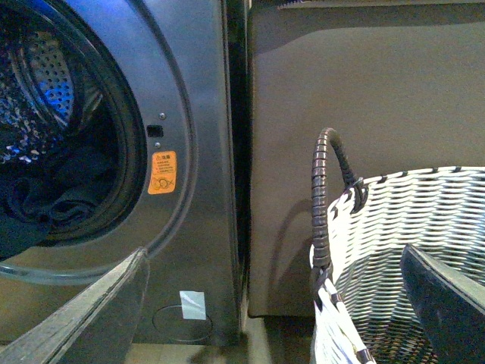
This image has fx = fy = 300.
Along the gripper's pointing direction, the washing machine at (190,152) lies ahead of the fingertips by 26.6 centimeters.
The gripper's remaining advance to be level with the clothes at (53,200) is 29.3 centimeters.
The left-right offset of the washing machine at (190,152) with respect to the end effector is 7.3 centimeters left.
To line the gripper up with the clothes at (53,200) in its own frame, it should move 28.8 centimeters left and 17.0 centimeters down.
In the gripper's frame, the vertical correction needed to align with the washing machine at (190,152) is 8.1 centimeters down.
